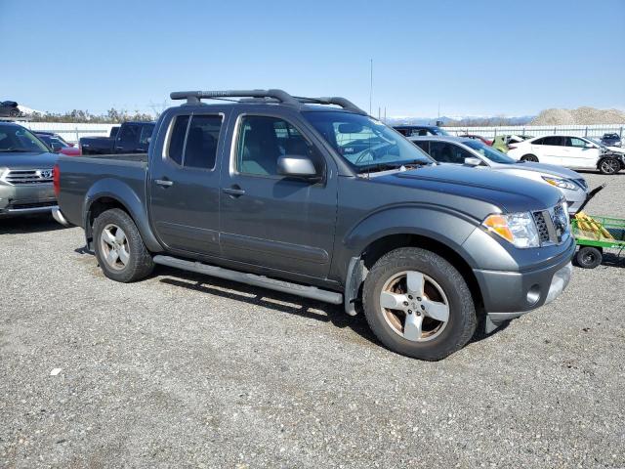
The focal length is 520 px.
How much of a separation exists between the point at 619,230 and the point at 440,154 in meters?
4.57

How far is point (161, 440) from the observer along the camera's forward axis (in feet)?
9.68

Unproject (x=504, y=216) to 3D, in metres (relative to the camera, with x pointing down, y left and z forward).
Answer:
(-0.12, -1.31, 3.54)

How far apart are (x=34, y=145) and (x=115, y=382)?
25.0 feet

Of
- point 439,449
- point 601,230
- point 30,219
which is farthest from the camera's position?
point 30,219

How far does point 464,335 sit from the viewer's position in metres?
3.71

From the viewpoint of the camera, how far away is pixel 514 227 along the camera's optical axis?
141 inches

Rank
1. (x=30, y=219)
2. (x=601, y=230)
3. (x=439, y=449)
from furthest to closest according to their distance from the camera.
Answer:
(x=30, y=219) > (x=601, y=230) > (x=439, y=449)

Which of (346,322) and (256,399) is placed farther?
(346,322)

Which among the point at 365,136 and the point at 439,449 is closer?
the point at 439,449

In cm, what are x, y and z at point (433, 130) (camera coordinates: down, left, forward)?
(-356, -413, 1783)

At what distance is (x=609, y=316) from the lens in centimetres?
486

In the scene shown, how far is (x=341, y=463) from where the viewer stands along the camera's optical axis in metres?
2.76

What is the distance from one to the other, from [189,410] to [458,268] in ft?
6.88

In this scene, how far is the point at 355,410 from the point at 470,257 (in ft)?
4.21

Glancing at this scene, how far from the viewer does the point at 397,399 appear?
11.1 ft

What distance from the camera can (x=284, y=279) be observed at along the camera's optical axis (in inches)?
188

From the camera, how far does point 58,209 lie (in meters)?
6.56

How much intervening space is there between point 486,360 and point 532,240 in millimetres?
987

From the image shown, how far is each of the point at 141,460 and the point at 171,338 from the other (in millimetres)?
1624

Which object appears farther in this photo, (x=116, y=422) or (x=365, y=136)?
(x=365, y=136)

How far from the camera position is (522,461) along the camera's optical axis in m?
2.77

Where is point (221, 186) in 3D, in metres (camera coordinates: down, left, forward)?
(-0.44, 0.83, 4.73)
